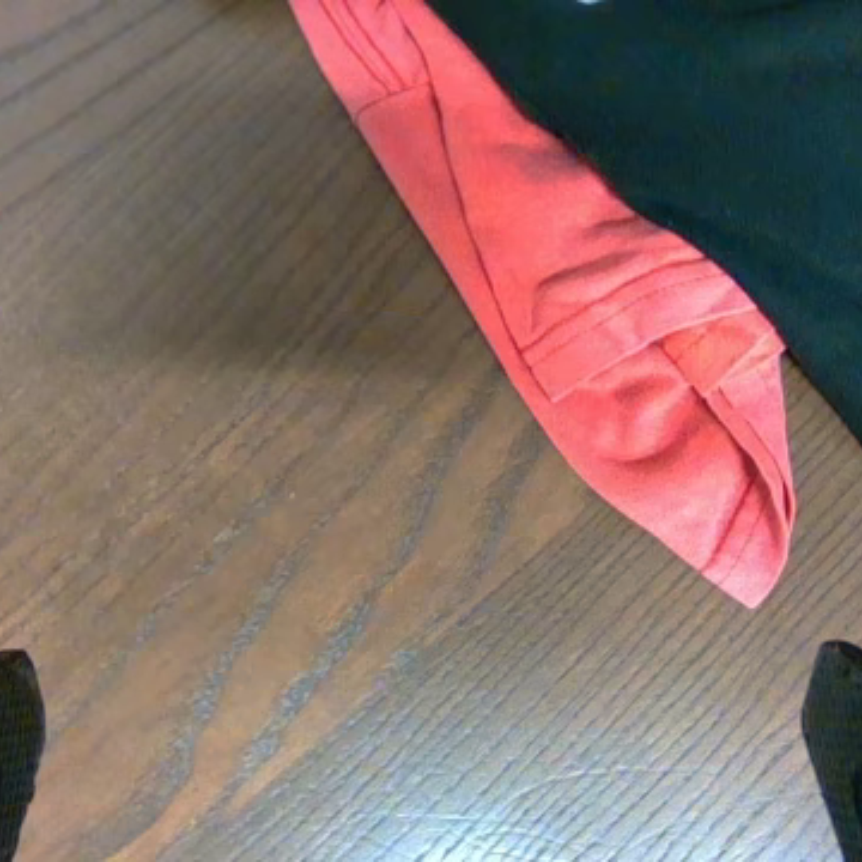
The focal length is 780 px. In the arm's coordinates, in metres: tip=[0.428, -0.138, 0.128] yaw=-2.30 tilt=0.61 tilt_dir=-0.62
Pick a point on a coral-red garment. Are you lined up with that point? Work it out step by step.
Coral-red garment: at (633, 343)
Going straight down, the gripper lands at: (451, 627)
Error right in the picture: about 0.050 m
Error up in the picture: about 0.079 m
Picture right, in the arm's axes = (cos(yaw), sin(yaw)) = (cos(-2.30), sin(-2.30)) = (-0.666, -0.746)
Picture up, in the arm's axes = (-sin(yaw), cos(yaw)) = (0.746, -0.666)
Move = error right * picture right + error up * picture up = 0.050 * (-0.666, -0.746) + 0.079 * (0.746, -0.666) = (0.026, -0.090) m
Target = tip + move = (0.428, -0.138) + (0.026, -0.090) = (0.454, -0.228) m
Length of the move = sqrt(0.026^2 + (-0.090)^2) = 0.094 m
Lined up (within 0.02 m)? 0.094 >= 0.02, so no
